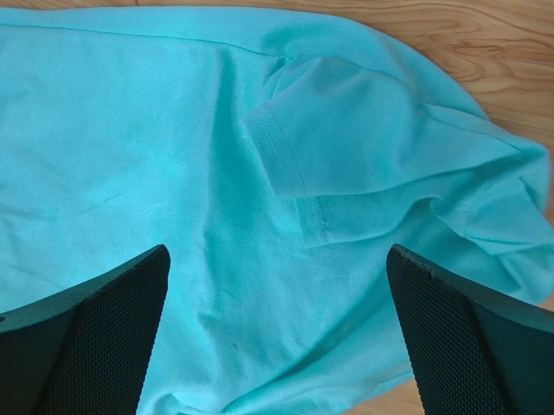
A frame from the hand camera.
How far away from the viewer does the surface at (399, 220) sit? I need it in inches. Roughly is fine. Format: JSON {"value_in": 8}
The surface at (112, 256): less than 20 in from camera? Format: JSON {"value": true}
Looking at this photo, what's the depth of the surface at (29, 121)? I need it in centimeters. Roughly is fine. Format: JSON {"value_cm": 28}
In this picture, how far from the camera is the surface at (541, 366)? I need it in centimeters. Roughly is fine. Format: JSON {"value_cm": 6}
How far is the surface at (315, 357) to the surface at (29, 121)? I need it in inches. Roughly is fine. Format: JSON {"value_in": 10}
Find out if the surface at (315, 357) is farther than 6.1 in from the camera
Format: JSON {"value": true}
